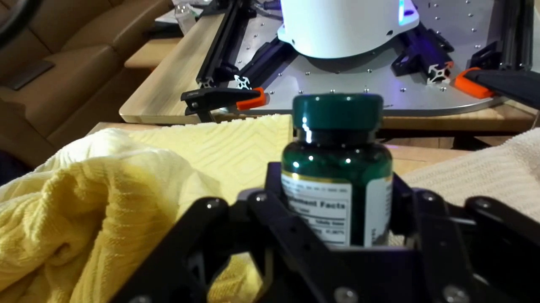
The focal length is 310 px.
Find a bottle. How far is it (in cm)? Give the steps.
Pixel: (336, 164)
Endpoints: (282, 170), (392, 170)
Size in pixels = 392 − 282 = 110 px
Real size ≈ 4.5 cm
Distance = focal length × real size ÷ size in pixels = 310 × 4.5 ÷ 110 = 12.7 cm
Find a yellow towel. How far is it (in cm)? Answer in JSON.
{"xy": [90, 211], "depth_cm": 22.2}
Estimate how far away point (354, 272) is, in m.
0.09
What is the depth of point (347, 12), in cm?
34.3
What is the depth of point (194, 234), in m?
0.10
